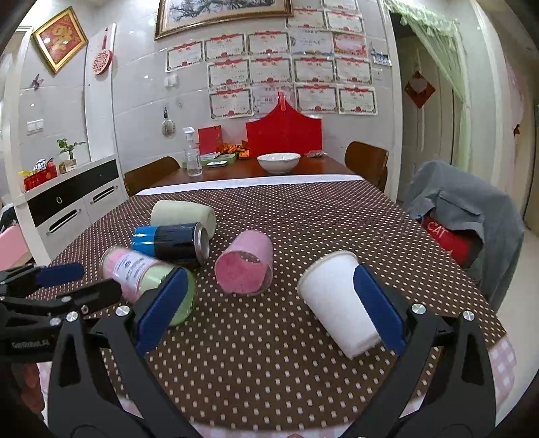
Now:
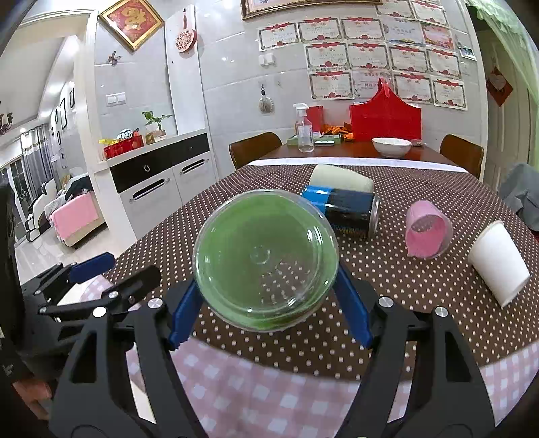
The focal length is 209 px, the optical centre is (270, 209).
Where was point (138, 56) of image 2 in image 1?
[59, 79]
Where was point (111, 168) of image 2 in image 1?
[28, 202]
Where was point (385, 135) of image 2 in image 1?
[281, 150]
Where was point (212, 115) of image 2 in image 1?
[120, 140]
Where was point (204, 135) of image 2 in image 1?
[113, 161]
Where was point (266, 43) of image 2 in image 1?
[172, 64]
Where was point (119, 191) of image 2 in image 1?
[36, 224]
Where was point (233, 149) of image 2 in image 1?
[126, 179]
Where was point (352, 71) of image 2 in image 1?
[252, 87]
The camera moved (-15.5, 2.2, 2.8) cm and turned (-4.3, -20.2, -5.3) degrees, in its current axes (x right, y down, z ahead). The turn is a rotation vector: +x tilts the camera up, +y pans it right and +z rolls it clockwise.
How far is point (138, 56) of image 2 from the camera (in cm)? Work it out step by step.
In image 1: (59, 79)
Lens distortion: too large to triangulate
Depth by eye ~ 107.2 cm
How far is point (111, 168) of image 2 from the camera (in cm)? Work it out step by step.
In image 1: (28, 202)
Lens distortion: too large to triangulate
Depth by eye ~ 84.5 cm
